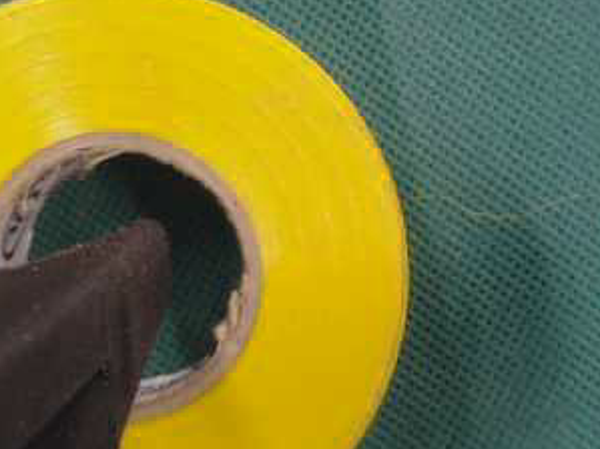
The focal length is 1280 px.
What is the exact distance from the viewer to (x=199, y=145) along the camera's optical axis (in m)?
0.16

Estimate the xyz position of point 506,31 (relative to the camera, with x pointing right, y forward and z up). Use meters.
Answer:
(0.029, 0.177, 0.027)

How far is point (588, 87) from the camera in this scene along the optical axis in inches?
6.98

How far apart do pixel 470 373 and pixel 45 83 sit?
0.07 metres

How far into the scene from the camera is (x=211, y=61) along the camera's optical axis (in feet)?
0.53

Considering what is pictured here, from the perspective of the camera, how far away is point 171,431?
0.16m

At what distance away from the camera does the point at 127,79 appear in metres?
0.16

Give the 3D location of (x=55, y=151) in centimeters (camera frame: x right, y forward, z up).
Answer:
(-3.1, 16.2, 0.9)

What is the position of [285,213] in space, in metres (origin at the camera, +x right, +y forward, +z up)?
(-0.002, 0.161, 0.001)

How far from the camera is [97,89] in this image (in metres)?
0.16

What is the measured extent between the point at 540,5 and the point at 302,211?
4.7 centimetres

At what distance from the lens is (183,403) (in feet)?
0.53

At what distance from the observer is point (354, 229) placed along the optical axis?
0.526ft

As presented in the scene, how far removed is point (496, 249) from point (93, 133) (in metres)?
0.06

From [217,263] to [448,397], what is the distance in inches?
1.48

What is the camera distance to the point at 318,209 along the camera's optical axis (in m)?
0.16

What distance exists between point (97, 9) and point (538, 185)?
0.07 m
